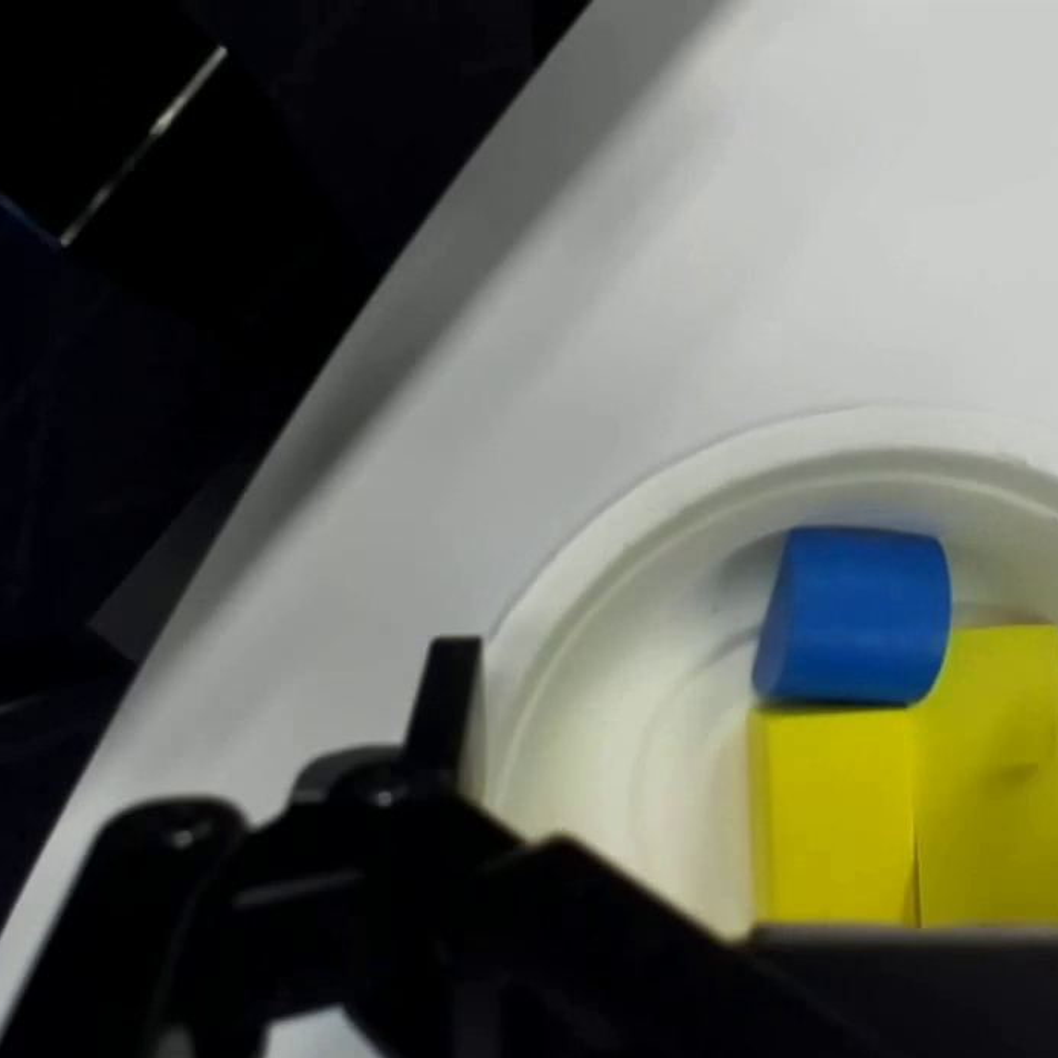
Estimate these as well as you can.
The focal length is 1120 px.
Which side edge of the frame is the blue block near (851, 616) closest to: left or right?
right
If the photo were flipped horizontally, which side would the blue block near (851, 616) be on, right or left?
left
